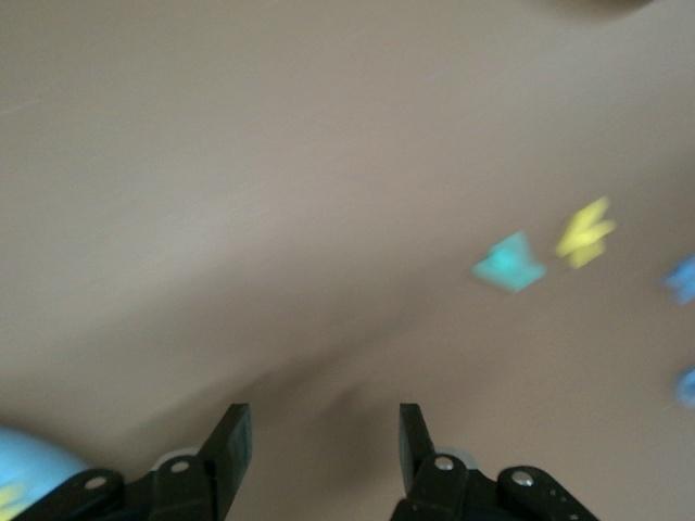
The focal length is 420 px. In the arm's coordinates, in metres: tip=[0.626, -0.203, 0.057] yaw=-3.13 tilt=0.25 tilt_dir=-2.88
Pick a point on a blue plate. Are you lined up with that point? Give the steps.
Blue plate: at (26, 461)
Where the gripper would land: (302, 377)
Gap right in the picture ≈ -0.124 m
Gap up in the picture ≈ -0.022 m
Picture right, in the arm's axes = (cos(yaw), sin(yaw)) = (cos(-3.13), sin(-3.13)) = (-1.000, -0.012)
Picture up, in the arm's axes = (-sin(yaw), cos(yaw)) = (0.012, -1.000)
Move = gap right * picture right + gap up * picture up = -0.124 * (-1.000, -0.012) + (-0.022) * (0.012, -1.000) = (0.124, 0.023) m
New position = tip + move = (0.626, -0.203) + (0.124, 0.023) = (0.750, -0.180) m
Distance to move = sqrt(0.124^2 + 0.023^2) = 0.126 m
Lined up (within 0.02 m)? 0.126 >= 0.02, so no
